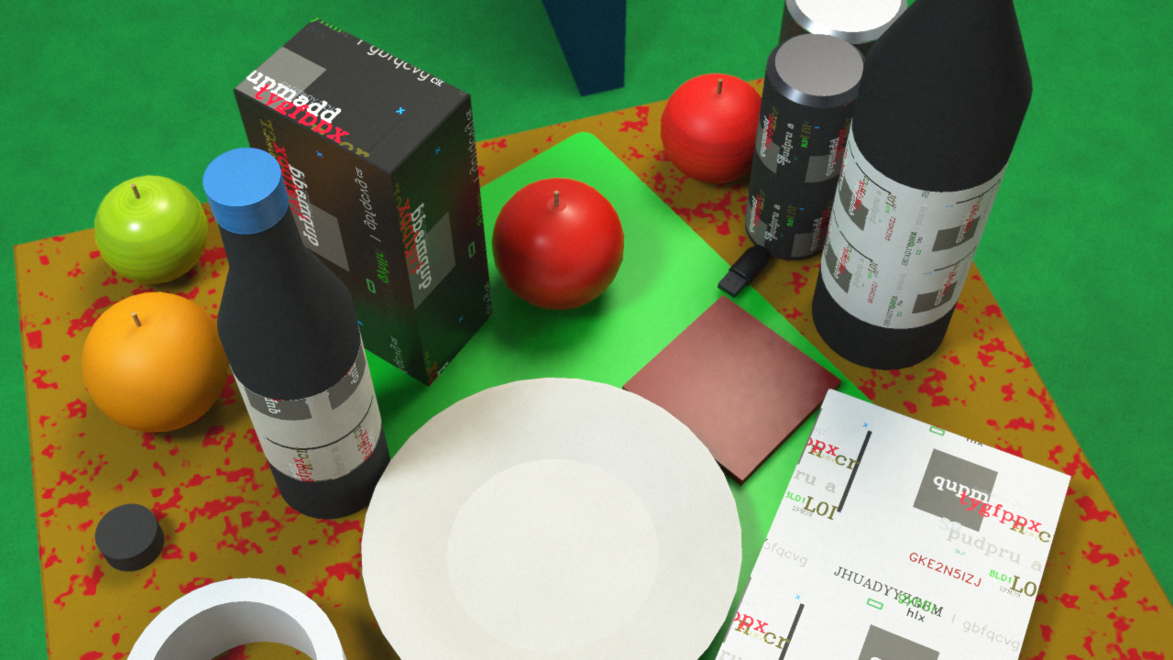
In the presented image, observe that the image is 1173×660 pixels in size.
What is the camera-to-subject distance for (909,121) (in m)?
0.617

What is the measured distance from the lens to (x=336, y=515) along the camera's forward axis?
2.337 ft

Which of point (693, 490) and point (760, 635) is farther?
point (693, 490)

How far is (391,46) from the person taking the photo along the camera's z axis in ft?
7.301

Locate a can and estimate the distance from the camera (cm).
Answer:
(801, 143), 72.5 cm

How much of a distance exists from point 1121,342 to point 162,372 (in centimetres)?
152.0

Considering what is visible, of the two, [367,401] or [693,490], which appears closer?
[367,401]

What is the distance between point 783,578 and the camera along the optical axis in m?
0.671

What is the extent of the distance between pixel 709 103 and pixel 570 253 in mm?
135

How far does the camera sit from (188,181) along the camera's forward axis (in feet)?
6.780

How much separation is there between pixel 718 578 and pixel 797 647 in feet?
0.167

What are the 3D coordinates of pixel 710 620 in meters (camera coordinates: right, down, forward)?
(0.059, 0.138, 0.663)

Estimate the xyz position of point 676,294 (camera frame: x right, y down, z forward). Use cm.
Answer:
(5.1, -2.0, 79.5)

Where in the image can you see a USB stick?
(744, 270)

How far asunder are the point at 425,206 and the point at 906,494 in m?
0.276

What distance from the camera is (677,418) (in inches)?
29.15

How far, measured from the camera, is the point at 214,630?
2.152 feet

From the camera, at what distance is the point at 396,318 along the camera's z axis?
721 millimetres

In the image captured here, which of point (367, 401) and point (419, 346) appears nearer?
point (367, 401)
